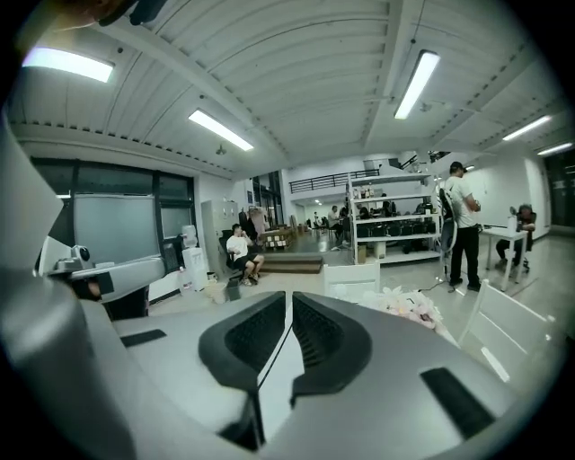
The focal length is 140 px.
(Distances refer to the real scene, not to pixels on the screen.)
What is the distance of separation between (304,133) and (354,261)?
2.922 metres

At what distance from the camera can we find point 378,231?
2475mm

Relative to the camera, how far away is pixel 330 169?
5.202 m

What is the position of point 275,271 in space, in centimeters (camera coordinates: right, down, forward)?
(-30.8, 105.6, 308.5)

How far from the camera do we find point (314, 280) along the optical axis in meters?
2.427

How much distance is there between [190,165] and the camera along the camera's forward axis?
2.539 m

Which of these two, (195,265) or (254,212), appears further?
(254,212)

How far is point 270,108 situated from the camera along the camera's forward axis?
163.0cm

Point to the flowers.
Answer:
[410,307]

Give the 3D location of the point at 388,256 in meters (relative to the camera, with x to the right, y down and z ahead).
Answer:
(2.145, 0.634, 2.482)

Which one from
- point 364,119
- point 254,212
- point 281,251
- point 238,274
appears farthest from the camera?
point 254,212

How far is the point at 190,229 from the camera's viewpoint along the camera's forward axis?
2276 mm

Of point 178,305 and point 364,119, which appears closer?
point 178,305

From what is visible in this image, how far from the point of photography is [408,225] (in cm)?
227.8

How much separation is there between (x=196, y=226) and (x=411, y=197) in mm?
4856

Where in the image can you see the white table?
[274,359]

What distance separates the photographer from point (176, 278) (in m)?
2.132

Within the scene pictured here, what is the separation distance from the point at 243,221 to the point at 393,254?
3.845 meters

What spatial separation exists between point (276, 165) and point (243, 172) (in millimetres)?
1108
